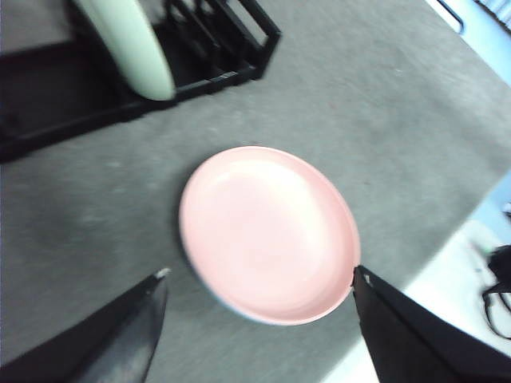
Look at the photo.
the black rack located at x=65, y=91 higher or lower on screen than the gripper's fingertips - higher
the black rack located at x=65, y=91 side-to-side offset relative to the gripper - left: 21.7 cm
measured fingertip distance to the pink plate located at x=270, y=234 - 28.4 cm
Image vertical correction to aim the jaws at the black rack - up
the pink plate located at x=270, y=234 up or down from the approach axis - down
